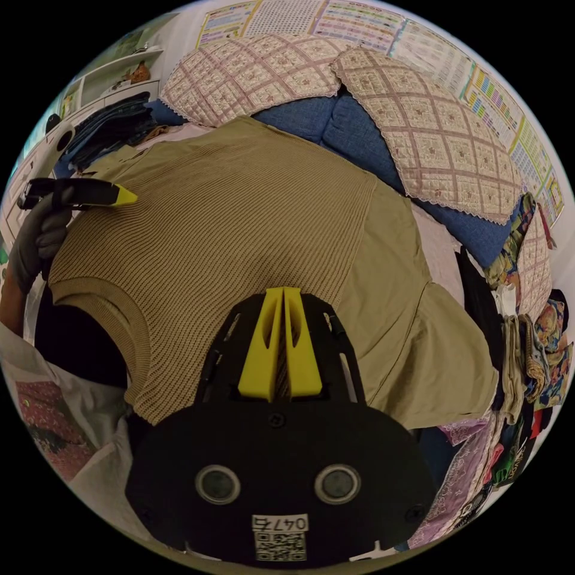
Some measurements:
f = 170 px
Q1. Who's closer to the camera, the spot at pixel x=392, y=192 or the spot at pixel x=364, y=293?
A1. spot at pixel x=364, y=293

Q2. Would the spot at pixel x=390, y=169 be farther from the viewpoint than the spot at pixel x=315, y=141?
A2. nope

Q3. depth from camera for the spot at pixel x=421, y=176
Measure in centimetres.
A3. 43.0

Q4. In terms of distance to the camera, which is greater: the spot at pixel x=415, y=301 or the spot at pixel x=357, y=152?
A4. spot at pixel x=357, y=152

Q5. distance the spot at pixel x=364, y=293 and the spot at pixel x=415, y=301
Measure in centimetres.
A5. 11.6

